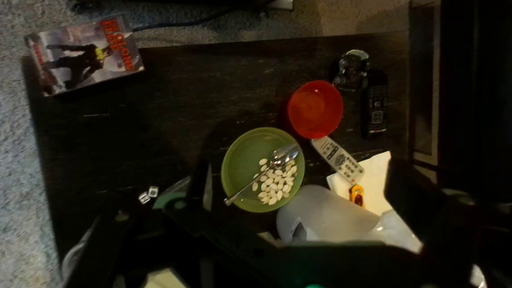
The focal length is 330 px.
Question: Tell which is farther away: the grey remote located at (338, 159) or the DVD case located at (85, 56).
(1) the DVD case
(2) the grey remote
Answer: 2

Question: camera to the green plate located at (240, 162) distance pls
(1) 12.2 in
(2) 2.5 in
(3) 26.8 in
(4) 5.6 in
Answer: 3

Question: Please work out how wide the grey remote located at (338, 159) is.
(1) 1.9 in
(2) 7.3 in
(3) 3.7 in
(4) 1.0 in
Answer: 1

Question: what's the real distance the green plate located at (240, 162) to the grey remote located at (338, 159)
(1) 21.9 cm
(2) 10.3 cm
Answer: 1

